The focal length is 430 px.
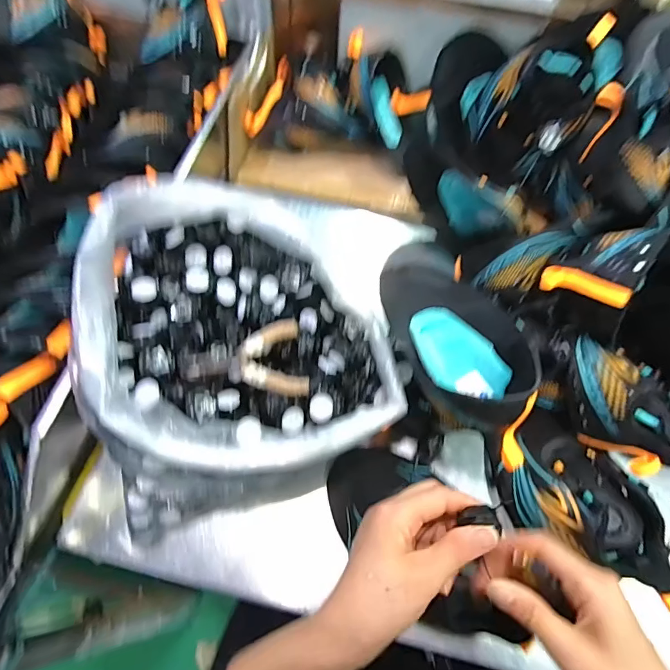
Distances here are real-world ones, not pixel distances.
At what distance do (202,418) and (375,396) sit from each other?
149 mm

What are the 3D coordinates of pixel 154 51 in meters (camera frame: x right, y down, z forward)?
(-0.240, -0.378, 0.574)

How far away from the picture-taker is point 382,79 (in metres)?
0.65

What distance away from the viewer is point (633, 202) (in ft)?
1.53

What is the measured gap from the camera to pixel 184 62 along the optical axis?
588 mm

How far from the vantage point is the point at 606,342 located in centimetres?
43.8

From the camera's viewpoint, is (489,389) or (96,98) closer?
(489,389)

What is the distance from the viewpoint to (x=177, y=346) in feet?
1.22

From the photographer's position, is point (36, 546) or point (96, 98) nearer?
point (36, 546)

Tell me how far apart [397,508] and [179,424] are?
0.563 feet

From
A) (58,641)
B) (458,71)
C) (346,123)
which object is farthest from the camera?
(346,123)

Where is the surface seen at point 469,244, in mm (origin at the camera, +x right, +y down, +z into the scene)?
(187, -126, 597)

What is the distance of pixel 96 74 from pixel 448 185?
1.760 ft

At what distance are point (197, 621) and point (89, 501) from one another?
0.76 m

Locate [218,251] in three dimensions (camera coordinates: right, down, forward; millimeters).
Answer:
(-114, -82, 421)

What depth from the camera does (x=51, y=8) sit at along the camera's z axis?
0.63 m

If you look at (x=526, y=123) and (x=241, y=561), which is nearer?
(x=241, y=561)

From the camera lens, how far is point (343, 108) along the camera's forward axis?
64.6 centimetres

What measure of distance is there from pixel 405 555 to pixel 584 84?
520mm

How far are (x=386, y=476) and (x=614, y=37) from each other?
0.60 meters

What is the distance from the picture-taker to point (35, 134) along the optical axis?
553 millimetres

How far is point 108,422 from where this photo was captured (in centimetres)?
30.8

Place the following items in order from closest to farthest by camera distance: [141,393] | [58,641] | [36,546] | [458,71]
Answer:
[141,393], [36,546], [58,641], [458,71]
